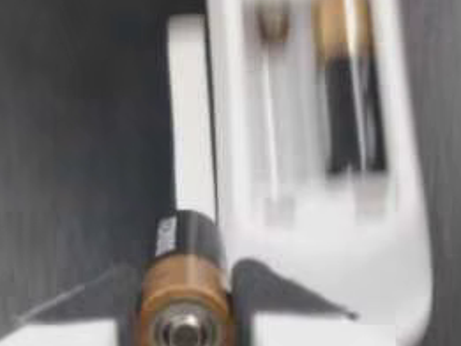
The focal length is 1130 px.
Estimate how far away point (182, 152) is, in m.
0.28
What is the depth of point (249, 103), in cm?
26.5
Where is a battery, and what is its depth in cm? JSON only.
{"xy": [343, 23], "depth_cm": 26.2}
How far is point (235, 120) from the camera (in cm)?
25.6
